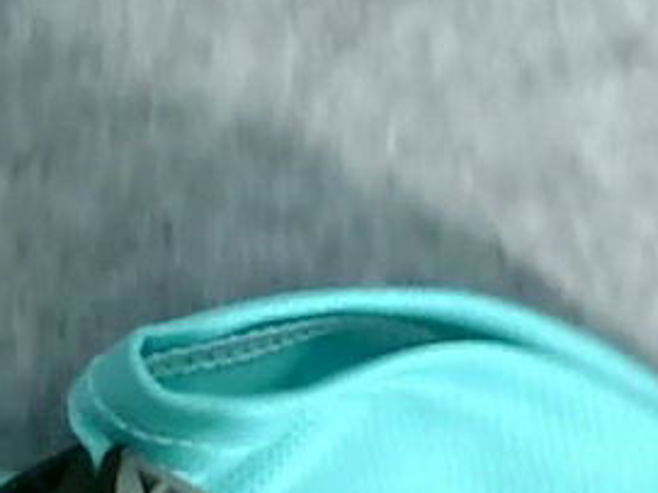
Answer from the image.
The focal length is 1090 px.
What's the distance to the spot at column 477, row 142 from the camera position? Answer: 13 cm
Distance, the spot at column 6, row 166 to the spot at column 154, row 418? Answer: 4 cm
Can you measure the spot at column 173, row 18 to the spot at column 280, row 326? Answer: 4 cm
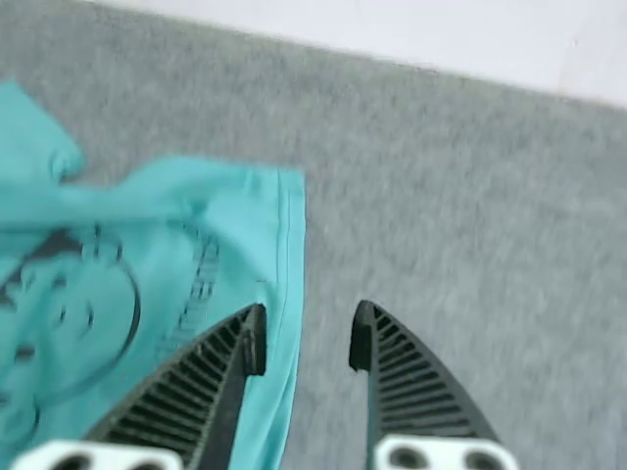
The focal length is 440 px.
What's the distance to the spot at column 468, row 148 from the camera position? Answer: 37 cm
Distance, the spot at column 130, row 187 to the teal shirt near column 119, row 255? Answer: 5 cm
Can you measure the spot at column 195, row 287 to the spot at column 390, row 29? Answer: 29 cm
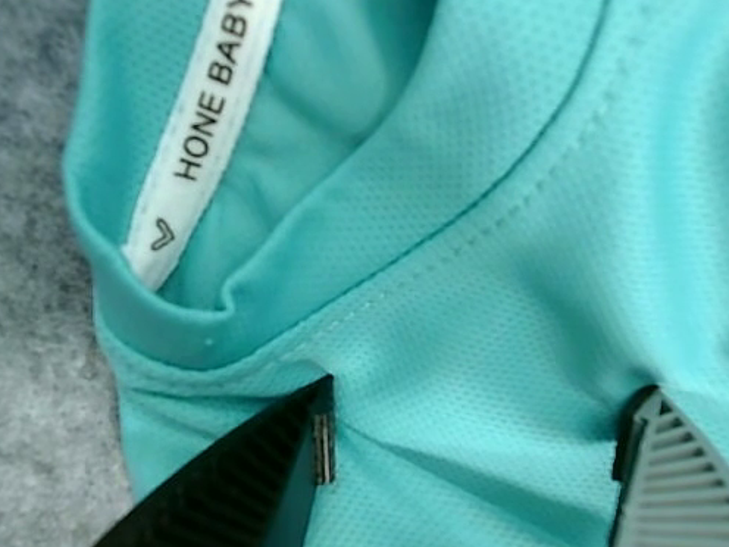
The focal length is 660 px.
What's the distance to the white neck label near column 205, row 106 from the camera position? Answer: 10 cm
Distance, the white neck label near column 205, row 106 to the teal shirt near column 485, row 312? Answer: 6 cm
Can you measure the spot at column 75, row 502 to the spot at column 404, row 178? Answer: 9 cm
